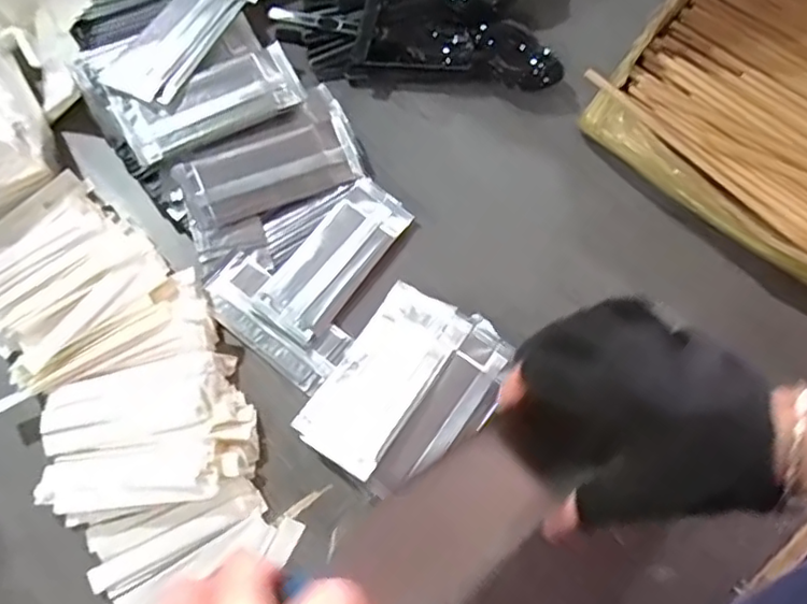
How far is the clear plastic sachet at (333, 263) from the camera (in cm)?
44.6
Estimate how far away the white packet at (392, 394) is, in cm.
41.1
